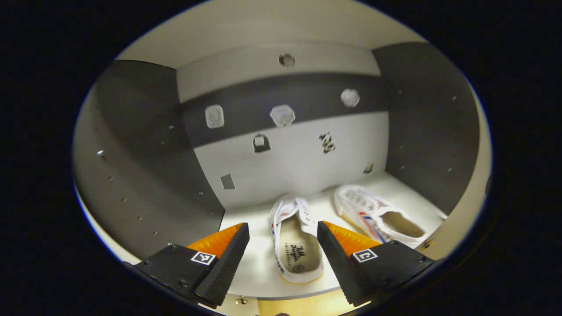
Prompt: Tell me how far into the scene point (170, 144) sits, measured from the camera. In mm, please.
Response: About 189 millimeters.

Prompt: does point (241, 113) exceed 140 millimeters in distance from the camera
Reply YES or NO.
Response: YES

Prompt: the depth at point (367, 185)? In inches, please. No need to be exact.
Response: Point (367, 185) sits about 13 inches away.

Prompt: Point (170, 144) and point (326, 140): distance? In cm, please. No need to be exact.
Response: About 31 centimeters.

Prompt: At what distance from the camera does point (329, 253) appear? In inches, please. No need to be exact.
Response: 3 inches or so.

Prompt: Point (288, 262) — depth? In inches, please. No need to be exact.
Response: Point (288, 262) sits about 7 inches away.

